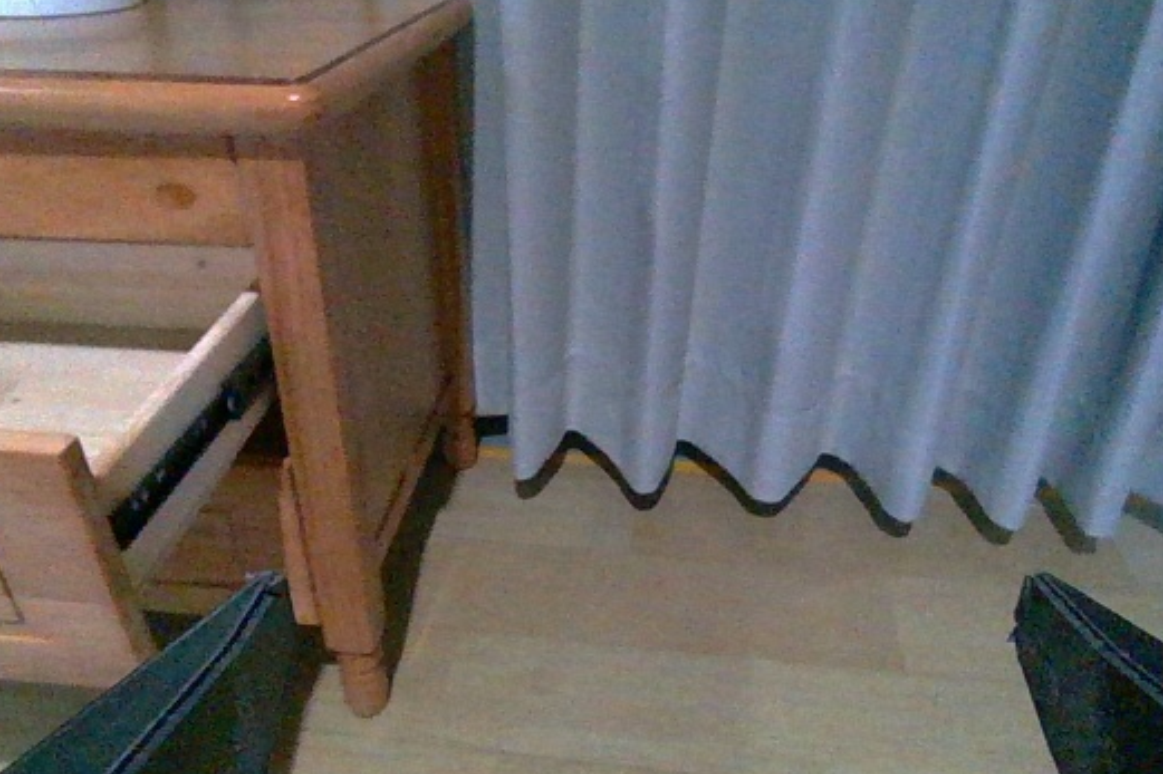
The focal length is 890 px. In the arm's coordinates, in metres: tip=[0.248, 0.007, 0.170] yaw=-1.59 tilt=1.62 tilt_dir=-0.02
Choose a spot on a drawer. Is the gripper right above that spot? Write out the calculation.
Drawer: at (23, 518)
Where the gripper would land: below the image
Offset right in the image ≈ -0.239 m
Offset up in the image ≈ 0.223 m
Image right, in the arm's axes = (cos(yaw), sin(yaw)) = (cos(-1.59), sin(-1.59)) = (-0.019, -1.000)
Image up, in the arm's axes = (-sin(yaw), cos(yaw)) = (1.000, -0.019)
Move = offset right · image right + offset up · image up = -0.239 · (-0.019, -1.000) + 0.223 · (1.000, -0.019) = (0.228, 0.235) m
New position = tip + move = (0.248, 0.007) + (0.228, 0.235) = (0.476, 0.242) m
Length of the move = √(0.228² + 0.235²) = 0.327 m
Lined up (within 0.02 m)? 0.327 ≥ 0.02, so no
